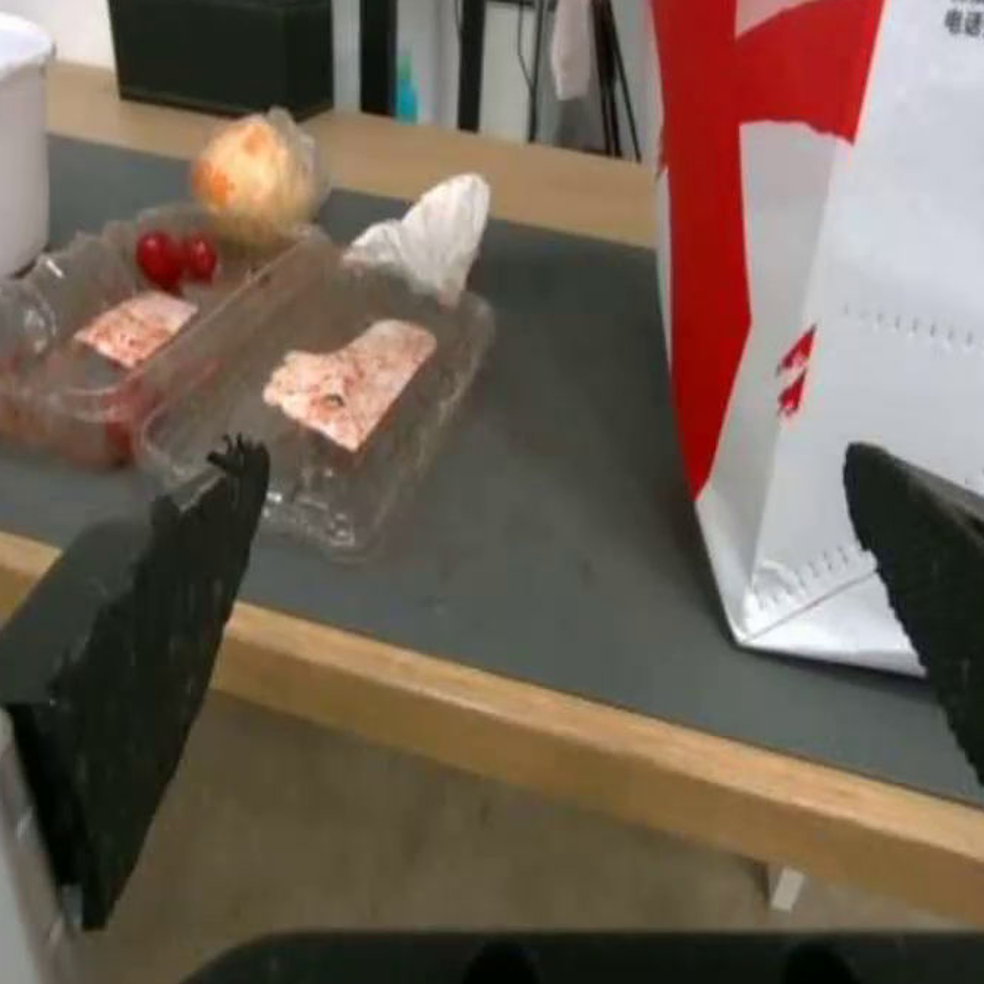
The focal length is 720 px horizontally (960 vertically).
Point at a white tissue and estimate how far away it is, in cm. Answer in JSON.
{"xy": [431, 244], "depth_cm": 47.5}
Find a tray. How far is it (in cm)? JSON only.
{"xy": [2, 346], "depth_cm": 31.9}
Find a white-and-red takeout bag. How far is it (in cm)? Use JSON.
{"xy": [934, 175], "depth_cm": 20.4}
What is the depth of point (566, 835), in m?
1.132
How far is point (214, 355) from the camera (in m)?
0.343
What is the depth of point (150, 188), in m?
0.566
